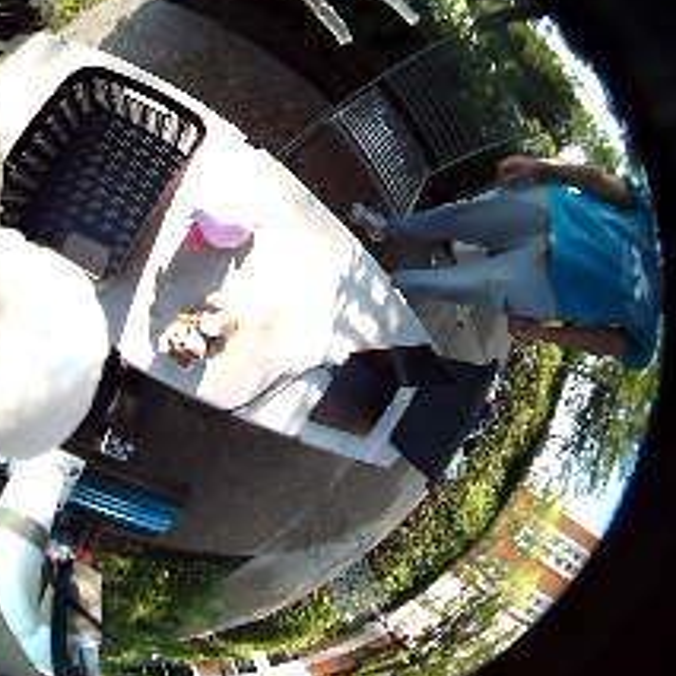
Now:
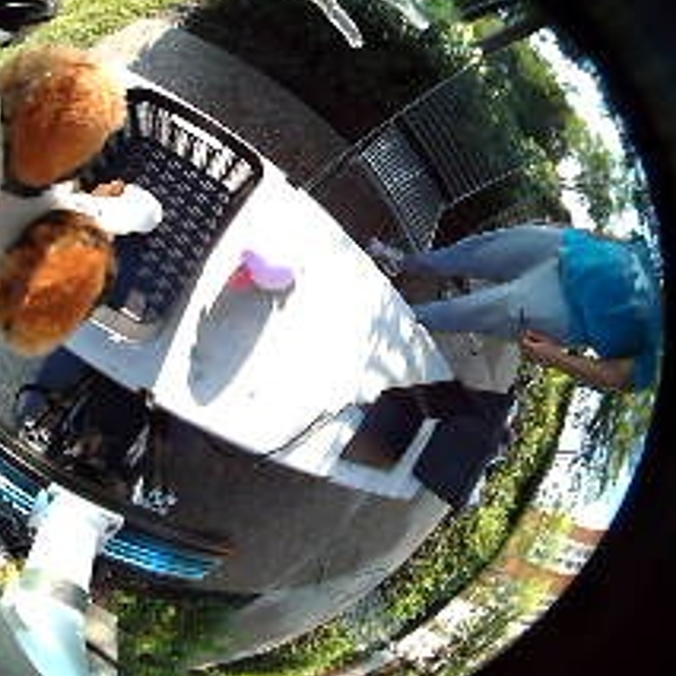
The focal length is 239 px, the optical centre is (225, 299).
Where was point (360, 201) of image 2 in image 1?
[340, 166]
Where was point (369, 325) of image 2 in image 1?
[337, 286]
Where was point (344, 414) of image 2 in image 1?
[311, 374]
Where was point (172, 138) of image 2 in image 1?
[127, 108]
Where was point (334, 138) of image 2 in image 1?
[316, 102]
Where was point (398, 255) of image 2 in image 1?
[379, 221]
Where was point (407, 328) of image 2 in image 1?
[381, 292]
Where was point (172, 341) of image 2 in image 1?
[133, 298]
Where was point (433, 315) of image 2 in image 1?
[410, 281]
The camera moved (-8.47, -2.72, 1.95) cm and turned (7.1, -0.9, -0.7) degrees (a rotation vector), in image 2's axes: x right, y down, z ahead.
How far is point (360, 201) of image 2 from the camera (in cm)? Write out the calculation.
Same point in image 1: (340, 166)
Lens distortion: too large to triangulate
Depth by eye ≈ 119.5 cm
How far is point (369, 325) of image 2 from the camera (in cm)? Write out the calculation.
Same point in image 1: (337, 286)
Lens distortion: too large to triangulate
Depth by eye ≈ 60.0 cm
